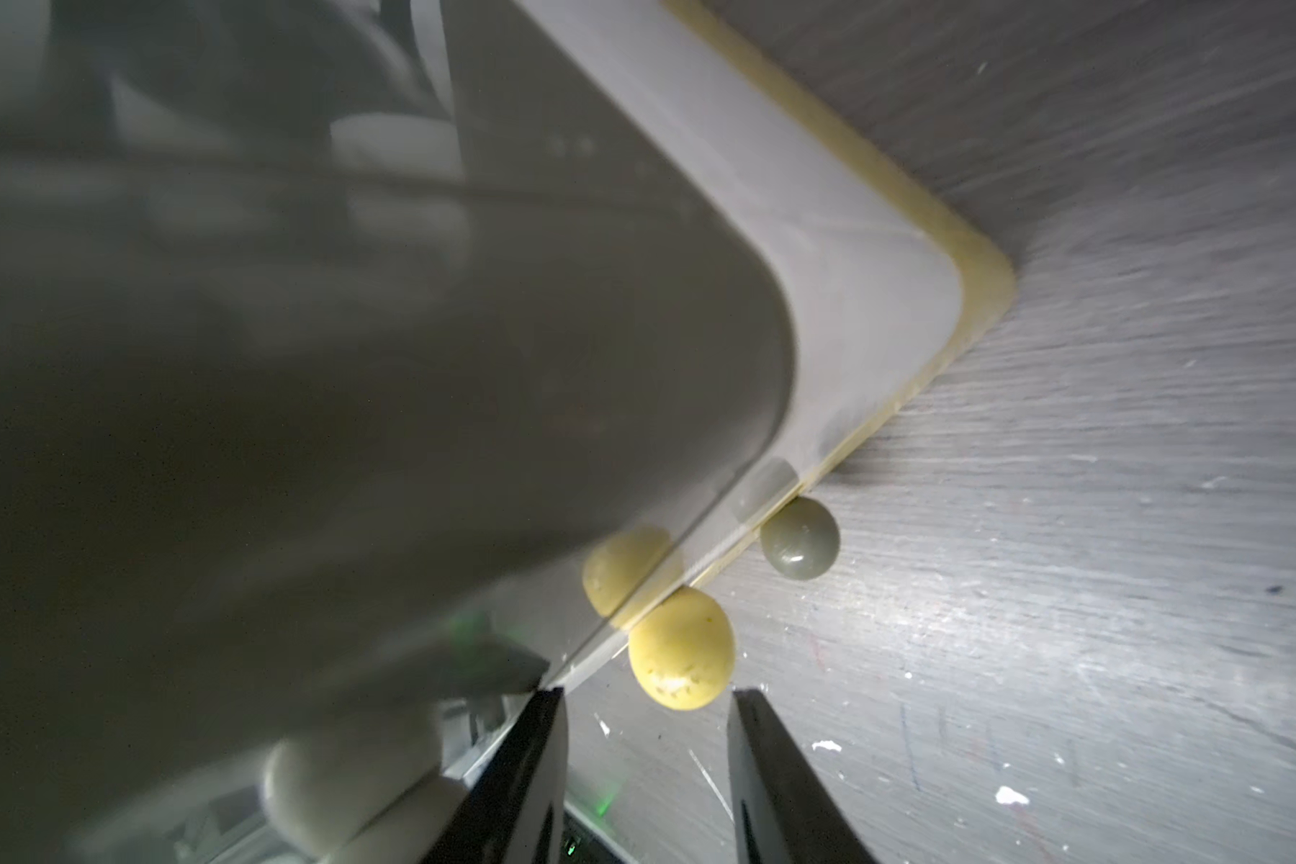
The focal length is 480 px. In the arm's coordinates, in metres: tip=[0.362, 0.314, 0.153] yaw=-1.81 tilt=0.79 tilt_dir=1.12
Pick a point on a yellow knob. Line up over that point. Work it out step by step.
Yellow knob: at (680, 646)
Where the gripper would land: (905, 496)
Gap right in the picture ≈ -0.015 m
Gap up in the picture ≈ -0.007 m
Picture right, in the arm's axes = (cos(yaw), sin(yaw)) = (cos(-1.81), sin(-1.81)) = (-0.237, -0.972)
Picture up, in the arm's axes = (-sin(yaw), cos(yaw)) = (0.972, -0.237)
Move = gap right · picture right + gap up · picture up = -0.015 · (-0.237, -0.972) + (-0.007) · (0.972, -0.237) = (-0.003, 0.016) m
Goal = tip + move = (0.362, 0.314) + (-0.003, 0.016) = (0.359, 0.330) m
Distance to move = √((-0.003)² + 0.016²) = 0.016 m
Lined up already (within 0.02 m)? 0.016 < 0.02, so yes
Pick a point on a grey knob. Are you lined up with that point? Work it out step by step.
Grey knob: at (799, 538)
Where the gripper would land: (905, 496)
Gap right in the picture ≈ -0.020 m
Gap up in the picture ≈ -0.007 m
Picture right, in the arm's axes = (cos(yaw), sin(yaw)) = (cos(-1.81), sin(-1.81)) = (-0.237, -0.972)
Picture up, in the arm's axes = (-sin(yaw), cos(yaw)) = (0.972, -0.237)
Move = gap right · picture right + gap up · picture up = -0.020 · (-0.237, -0.972) + (-0.007) · (0.972, -0.237) = (-0.002, 0.021) m
Goal = tip + move = (0.362, 0.314) + (-0.002, 0.021) = (0.360, 0.335) m
Distance to move = √((-0.002)² + 0.021²) = 0.021 m
Lined up (within 0.02 m)? 0.021 ≥ 0.02, so no
